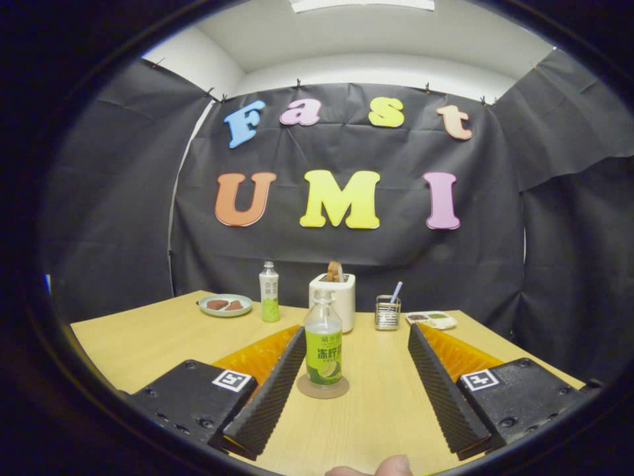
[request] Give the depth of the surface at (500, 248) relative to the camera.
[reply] 64.5 centimetres.
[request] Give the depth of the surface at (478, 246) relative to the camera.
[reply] 70.5 centimetres.
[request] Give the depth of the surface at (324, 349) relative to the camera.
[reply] 27.4 centimetres.
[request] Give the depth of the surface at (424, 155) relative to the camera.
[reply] 81.4 centimetres.
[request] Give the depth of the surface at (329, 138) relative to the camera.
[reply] 90.9 centimetres.
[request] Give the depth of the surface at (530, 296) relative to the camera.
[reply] 50.5 centimetres.
